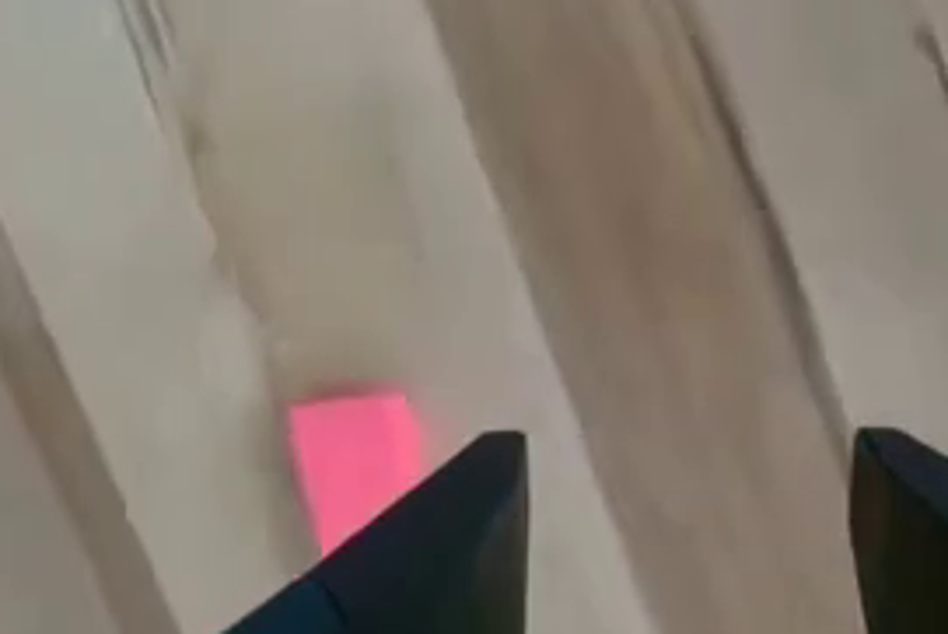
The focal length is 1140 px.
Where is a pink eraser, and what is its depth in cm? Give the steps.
Pixel: (358, 453)
Endpoints: (303, 481), (422, 451)
Apparent size = √((422 - 303)² + (481 - 451)²) = 123 px
Physical size ≈ 2.1 cm
Distance from the camera = focal length × physical size / apparent size = 1140 × 2.1 / 123 = 19.5 cm
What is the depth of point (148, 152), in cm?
19.6
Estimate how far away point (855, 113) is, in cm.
18.2
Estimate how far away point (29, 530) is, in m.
0.21
